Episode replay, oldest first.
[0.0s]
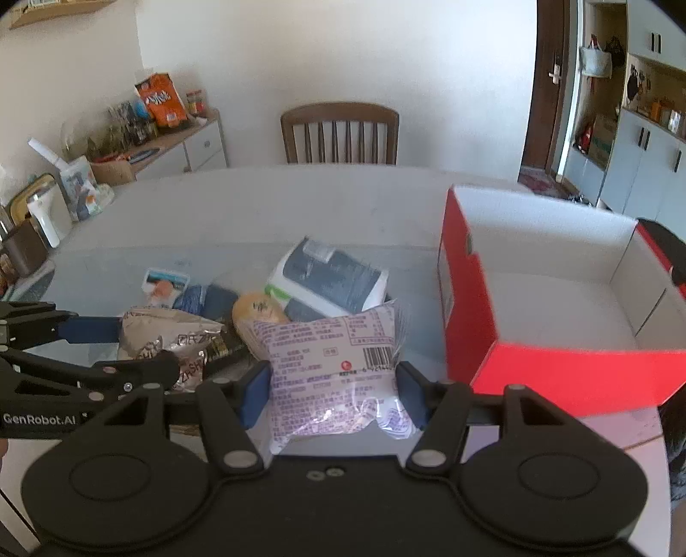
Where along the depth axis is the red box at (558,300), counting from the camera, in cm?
32.0 centimeters
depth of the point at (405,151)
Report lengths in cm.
117.5 centimeters
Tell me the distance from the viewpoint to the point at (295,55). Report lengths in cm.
94.0 centimeters
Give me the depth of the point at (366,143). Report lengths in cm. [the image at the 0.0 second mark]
114.4 centimeters
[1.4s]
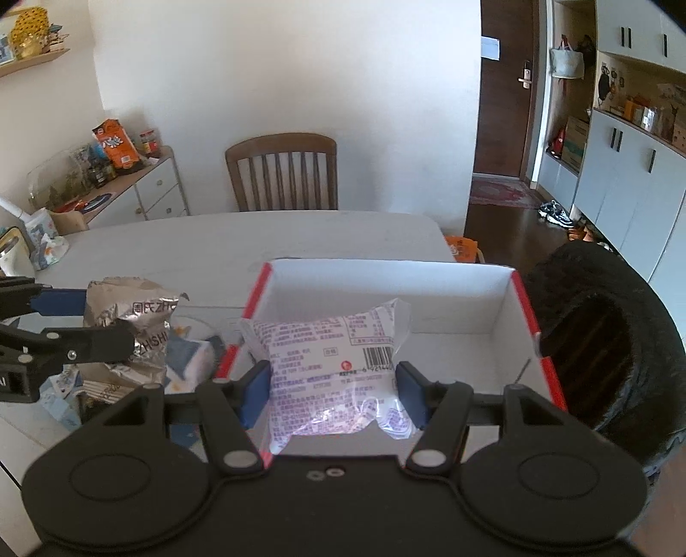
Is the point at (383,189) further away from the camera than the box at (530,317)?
yes
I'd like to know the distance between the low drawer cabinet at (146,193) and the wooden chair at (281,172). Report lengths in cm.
55.5 centimeters
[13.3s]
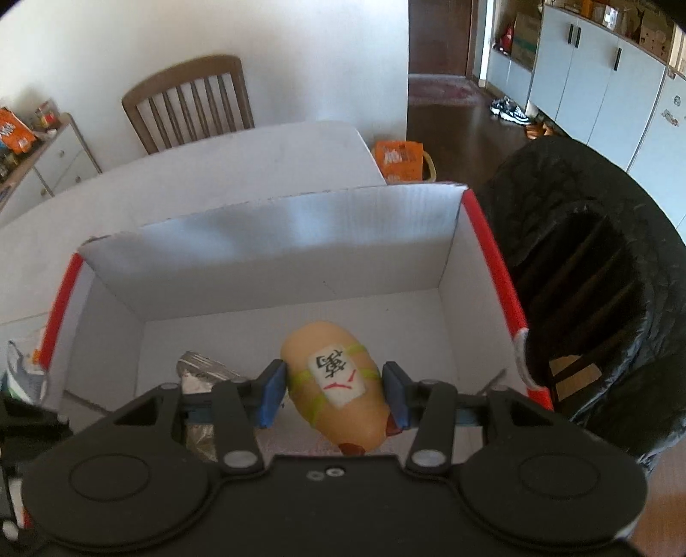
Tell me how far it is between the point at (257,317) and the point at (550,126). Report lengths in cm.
230.7 centimeters
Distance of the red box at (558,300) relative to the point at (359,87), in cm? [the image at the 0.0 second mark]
105.9 centimeters
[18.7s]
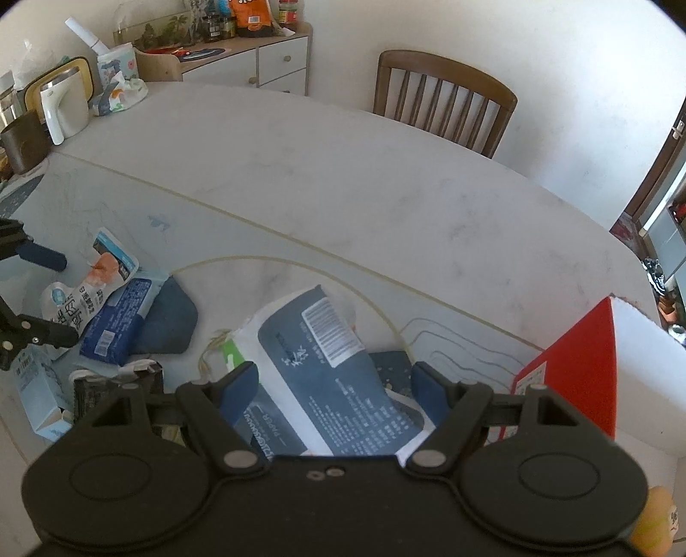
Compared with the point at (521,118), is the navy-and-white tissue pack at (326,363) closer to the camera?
yes
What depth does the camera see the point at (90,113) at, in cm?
42.5 centimeters
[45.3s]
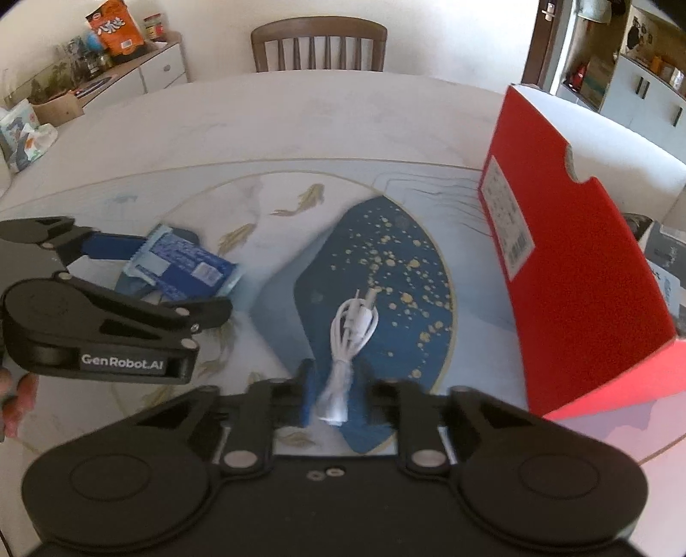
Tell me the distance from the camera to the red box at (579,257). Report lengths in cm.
12.0 centimeters
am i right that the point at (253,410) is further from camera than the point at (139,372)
no
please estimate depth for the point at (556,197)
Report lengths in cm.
13.9 centimeters
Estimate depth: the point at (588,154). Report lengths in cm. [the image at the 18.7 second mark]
72.8 centimeters
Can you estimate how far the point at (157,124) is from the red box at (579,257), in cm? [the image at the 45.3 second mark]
49.2 centimeters
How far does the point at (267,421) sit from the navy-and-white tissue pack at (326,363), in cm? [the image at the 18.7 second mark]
5.2 centimeters
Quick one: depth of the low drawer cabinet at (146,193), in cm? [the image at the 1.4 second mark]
103.4 centimeters
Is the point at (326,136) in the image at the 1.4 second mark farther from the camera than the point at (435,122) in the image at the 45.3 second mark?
yes
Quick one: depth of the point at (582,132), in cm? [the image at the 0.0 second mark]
186.4 centimeters
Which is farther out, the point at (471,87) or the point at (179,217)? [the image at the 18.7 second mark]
the point at (471,87)
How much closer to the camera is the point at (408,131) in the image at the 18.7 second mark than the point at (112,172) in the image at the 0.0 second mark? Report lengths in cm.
26.6 centimeters
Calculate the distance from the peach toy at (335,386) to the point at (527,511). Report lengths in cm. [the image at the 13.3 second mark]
9.6 centimeters
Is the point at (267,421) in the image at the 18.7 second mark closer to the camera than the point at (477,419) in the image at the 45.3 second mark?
no
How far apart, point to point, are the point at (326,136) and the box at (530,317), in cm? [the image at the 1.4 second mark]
102.5 centimeters
